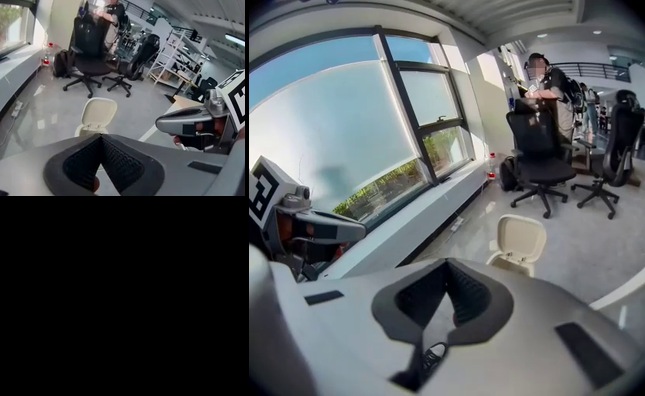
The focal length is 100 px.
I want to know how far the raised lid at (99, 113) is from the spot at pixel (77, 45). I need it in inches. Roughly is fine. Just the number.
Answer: 44
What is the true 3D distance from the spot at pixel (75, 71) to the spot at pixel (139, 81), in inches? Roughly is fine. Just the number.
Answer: 73
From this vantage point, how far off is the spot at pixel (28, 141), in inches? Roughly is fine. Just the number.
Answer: 23
